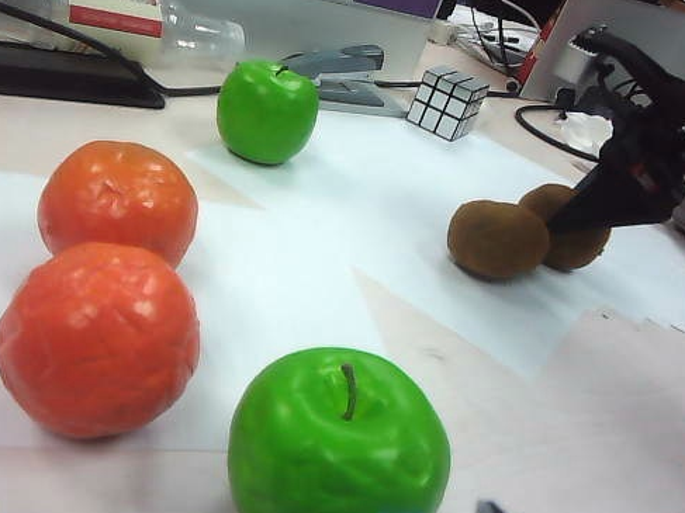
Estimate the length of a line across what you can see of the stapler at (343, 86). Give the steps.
Real size ≈ 6.5 cm
Opposite edges: (343, 48), (343, 110)
Size in pixels = 110 − 48 = 62 px
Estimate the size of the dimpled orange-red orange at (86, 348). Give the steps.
Real size ≈ 7.2 cm
Opposite edges: (15, 398), (182, 283)
Size in pixels = √((182 − 15)² + (398 − 283)²) = 203 px
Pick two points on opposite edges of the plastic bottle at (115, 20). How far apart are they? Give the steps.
Real size ≈ 20.2 cm
Opposite edges: (36, 1), (242, 51)
Size in pixels = √((242 − 36)² + (51 − 1)²) = 212 px
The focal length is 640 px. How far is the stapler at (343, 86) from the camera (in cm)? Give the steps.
Distance from the camera = focal length × real size ÷ size in pixels = 640 × 6.5 ÷ 62 = 67.1 cm
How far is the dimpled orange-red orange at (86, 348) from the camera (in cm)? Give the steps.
Distance from the camera = focal length × real size ÷ size in pixels = 640 × 7.2 ÷ 203 = 22.7 cm
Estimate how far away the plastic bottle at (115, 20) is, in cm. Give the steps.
Distance from the camera = focal length × real size ÷ size in pixels = 640 × 20.2 ÷ 212 = 61.0 cm
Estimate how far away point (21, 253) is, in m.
0.345
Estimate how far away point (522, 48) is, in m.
1.141
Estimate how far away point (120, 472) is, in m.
0.253
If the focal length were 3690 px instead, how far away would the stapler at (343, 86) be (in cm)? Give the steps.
Distance from the camera = focal length × real size ÷ size in pixels = 3690 × 6.5 ÷ 62 = 386.9 cm
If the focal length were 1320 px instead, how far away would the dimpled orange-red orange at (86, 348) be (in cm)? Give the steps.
Distance from the camera = focal length × real size ÷ size in pixels = 1320 × 7.2 ÷ 203 = 46.8 cm
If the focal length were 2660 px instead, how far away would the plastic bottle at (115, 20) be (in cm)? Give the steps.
Distance from the camera = focal length × real size ÷ size in pixels = 2660 × 20.2 ÷ 212 = 253.5 cm
